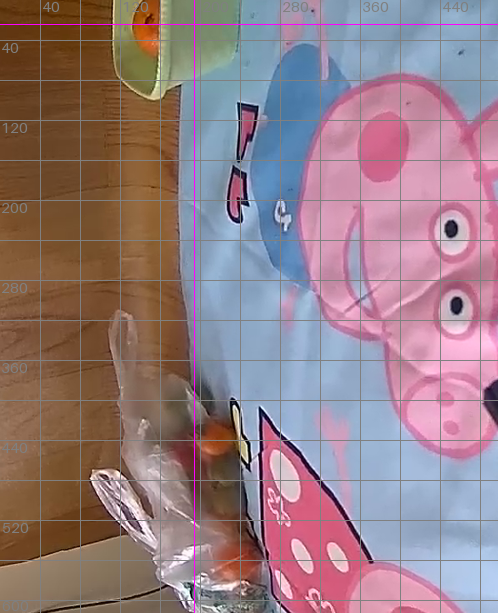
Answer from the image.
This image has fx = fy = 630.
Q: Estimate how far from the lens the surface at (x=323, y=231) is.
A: 31.0 centimetres.
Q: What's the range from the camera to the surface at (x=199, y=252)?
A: 48.4 centimetres.
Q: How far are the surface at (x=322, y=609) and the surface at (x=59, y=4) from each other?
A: 51.0 centimetres.
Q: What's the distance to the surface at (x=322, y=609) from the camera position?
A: 43.1 centimetres.
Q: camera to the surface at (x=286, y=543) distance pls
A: 45.5 centimetres.
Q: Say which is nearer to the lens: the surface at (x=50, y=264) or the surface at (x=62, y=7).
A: The surface at (x=62, y=7).
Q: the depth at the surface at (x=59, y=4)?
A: 45.6 centimetres.
